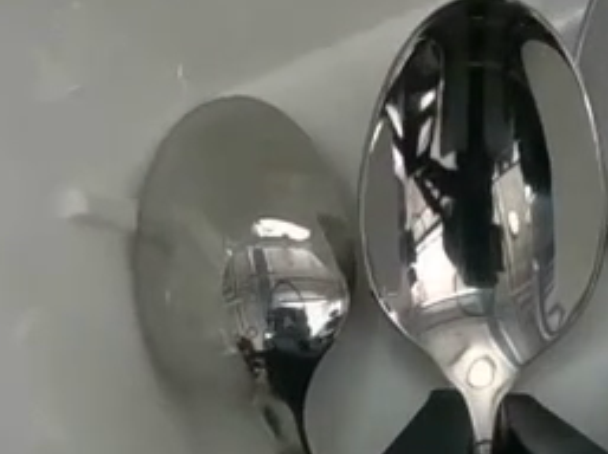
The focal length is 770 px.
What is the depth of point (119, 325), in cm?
13.9
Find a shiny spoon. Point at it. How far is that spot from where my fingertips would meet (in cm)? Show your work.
Where the fingertips would meet: at (484, 424), depth ≈ 11.0 cm
Shiny spoon: at (483, 190), depth ≈ 11.0 cm
Ahead = object depth − fingertip depth = 11.0 − 11.0 = 0.0 cm
Right of the fingertips ≈ 0.0 cm
Down from the fingertips ≈ -3.3 cm
Distance = √(ahead² + right² + down²) = √(0.0² + 0.0² + (-3.3)²) = 3.3 cm
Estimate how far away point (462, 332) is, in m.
0.110
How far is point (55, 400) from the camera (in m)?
0.141
